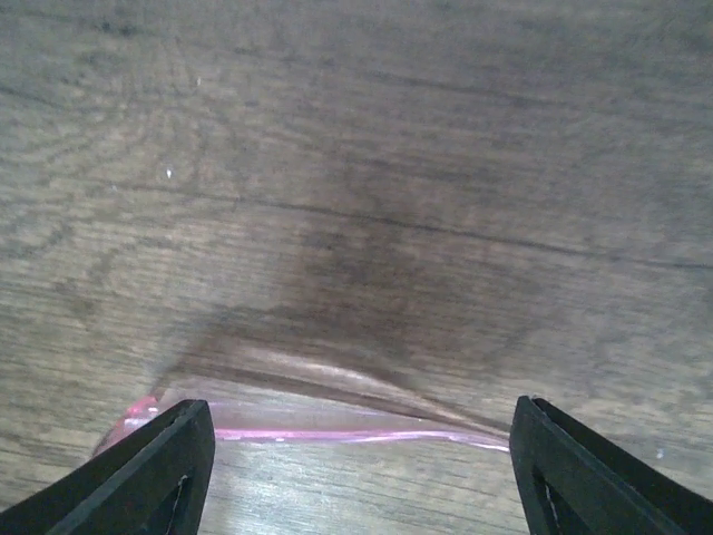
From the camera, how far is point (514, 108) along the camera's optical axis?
11.9 centimetres

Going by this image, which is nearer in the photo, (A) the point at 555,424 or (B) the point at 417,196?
(A) the point at 555,424

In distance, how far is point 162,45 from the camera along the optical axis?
12.3 centimetres

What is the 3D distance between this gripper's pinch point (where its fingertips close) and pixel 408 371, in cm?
3.2

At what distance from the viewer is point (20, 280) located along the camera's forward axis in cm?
12.8

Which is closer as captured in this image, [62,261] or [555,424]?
[555,424]

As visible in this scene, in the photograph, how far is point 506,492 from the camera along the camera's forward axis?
124 millimetres

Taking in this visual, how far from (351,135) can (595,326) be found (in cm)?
8.7

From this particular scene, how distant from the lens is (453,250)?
0.399ft

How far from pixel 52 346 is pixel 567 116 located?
16.3cm

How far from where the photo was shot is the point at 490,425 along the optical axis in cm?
12.3

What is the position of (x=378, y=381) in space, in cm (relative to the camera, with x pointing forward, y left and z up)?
(12.4, -0.7, -3.3)

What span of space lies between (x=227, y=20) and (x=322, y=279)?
3.07 inches

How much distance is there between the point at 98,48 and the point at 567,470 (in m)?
0.15

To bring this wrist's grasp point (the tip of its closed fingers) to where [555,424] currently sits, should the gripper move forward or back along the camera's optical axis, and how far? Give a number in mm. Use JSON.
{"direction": "back", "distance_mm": 17}

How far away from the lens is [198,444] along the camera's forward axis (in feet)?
0.29

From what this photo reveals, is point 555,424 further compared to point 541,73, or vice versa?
point 541,73

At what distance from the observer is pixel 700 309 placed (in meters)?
0.12

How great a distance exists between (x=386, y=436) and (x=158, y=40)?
0.13m

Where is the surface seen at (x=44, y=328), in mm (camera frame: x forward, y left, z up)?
(129, 93, -18)

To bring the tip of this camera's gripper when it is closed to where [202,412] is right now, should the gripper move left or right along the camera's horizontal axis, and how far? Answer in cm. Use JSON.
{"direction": "left", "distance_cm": 3.3}

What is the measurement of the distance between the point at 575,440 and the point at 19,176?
15.6 cm

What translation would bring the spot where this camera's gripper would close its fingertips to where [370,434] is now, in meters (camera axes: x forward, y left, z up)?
(0.030, -0.003, -0.014)

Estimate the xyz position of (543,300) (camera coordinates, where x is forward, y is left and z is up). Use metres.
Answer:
(0.121, -0.053, -0.009)

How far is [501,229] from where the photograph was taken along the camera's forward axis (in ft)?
0.40
